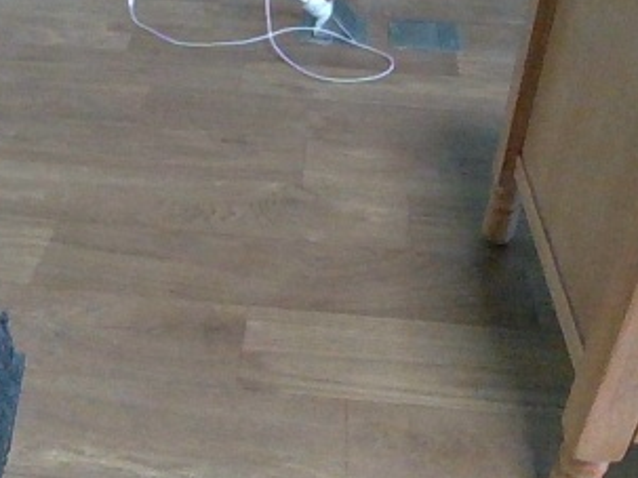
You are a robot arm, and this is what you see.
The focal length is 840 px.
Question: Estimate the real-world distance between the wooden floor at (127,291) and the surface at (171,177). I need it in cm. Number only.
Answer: 21

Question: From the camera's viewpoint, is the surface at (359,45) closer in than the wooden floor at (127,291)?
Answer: No

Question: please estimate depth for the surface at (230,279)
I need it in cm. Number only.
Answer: 93

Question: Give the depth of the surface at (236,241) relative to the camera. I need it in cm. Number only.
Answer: 98

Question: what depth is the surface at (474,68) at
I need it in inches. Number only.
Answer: 54

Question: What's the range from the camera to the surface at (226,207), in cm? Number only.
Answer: 103

